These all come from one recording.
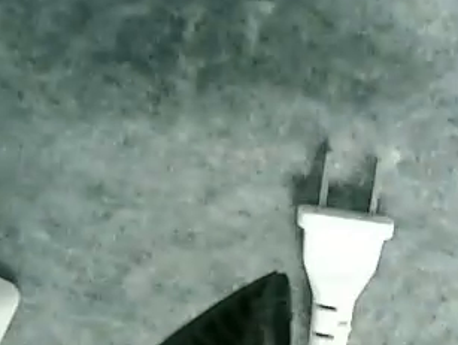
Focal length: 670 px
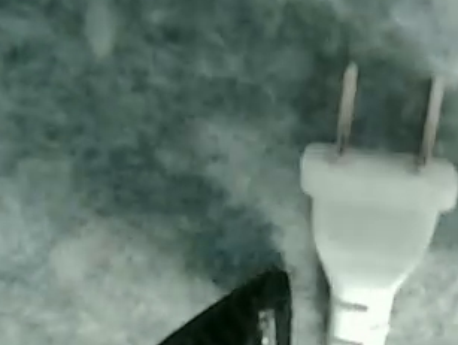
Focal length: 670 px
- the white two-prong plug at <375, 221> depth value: 10.4 cm
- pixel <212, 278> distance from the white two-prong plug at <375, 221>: 3.1 cm
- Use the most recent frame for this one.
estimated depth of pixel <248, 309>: 10.6 cm
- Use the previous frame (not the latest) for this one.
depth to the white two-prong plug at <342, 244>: 15.9 cm
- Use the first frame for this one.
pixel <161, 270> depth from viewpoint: 17.6 cm
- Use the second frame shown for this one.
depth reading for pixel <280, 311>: 10.9 cm
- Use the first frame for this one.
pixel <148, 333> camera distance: 17.9 cm
